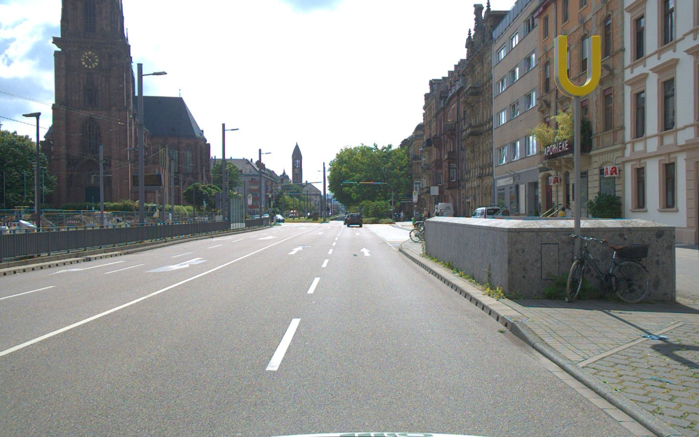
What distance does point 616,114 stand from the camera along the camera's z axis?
30406mm

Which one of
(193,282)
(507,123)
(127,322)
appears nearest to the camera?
(127,322)

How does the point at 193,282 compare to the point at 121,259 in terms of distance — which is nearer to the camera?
the point at 193,282

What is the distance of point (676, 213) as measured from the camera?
25.3 meters

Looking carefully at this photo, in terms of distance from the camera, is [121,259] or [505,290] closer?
[505,290]

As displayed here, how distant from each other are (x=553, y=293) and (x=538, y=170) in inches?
1353

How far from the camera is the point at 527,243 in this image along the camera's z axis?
415 inches

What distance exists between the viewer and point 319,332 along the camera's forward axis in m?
7.94

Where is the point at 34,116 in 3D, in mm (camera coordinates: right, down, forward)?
(-10952, -3202, 20093)

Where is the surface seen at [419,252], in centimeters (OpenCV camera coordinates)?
(252, 139, 2300)

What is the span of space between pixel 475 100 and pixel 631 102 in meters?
32.9

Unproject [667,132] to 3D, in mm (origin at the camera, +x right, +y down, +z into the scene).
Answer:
(13618, -3447, 25664)

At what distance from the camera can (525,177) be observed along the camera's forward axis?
1832 inches

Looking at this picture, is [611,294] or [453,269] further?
[453,269]

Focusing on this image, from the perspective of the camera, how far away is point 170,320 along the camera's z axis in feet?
28.0

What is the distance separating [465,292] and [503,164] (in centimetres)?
4304

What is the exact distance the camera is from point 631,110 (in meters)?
29.1

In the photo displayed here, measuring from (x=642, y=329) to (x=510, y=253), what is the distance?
2.99 meters

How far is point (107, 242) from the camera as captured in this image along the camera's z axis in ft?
83.0

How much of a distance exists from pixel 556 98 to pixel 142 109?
25972 millimetres

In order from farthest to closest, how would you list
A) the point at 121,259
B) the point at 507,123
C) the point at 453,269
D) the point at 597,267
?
the point at 507,123
the point at 121,259
the point at 453,269
the point at 597,267

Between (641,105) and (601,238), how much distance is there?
21.4 metres

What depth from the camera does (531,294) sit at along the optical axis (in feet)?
34.4
